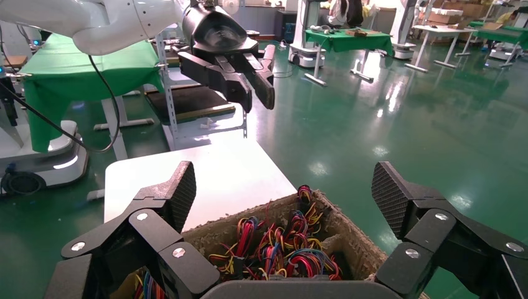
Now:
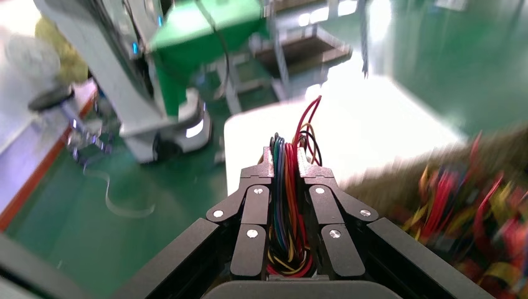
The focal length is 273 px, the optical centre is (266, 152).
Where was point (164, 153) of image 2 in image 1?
[17, 189]
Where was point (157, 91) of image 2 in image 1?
[22, 118]
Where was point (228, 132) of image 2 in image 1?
[110, 175]
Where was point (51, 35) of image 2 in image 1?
out of view
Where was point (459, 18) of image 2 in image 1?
[321, 90]
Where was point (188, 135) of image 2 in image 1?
[55, 167]
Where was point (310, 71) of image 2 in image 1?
[198, 119]
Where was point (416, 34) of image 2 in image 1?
[289, 98]
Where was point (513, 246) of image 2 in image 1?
[267, 261]
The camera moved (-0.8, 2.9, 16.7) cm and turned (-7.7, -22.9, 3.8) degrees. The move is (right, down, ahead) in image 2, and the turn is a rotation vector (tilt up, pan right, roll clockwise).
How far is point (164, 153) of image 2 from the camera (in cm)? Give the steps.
In image 1: (17, 189)
Lens distortion: small
Without the rotation = (17, 189) rotated by (7.7, 22.9, -3.8) degrees = (172, 157)
Disparity in x = 172 - 164 = 8 px, too small to triangulate
Estimated depth ~ 201.6 cm
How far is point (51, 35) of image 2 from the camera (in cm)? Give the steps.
In image 1: out of view, so can't triangulate
Estimated depth ~ 236.5 cm
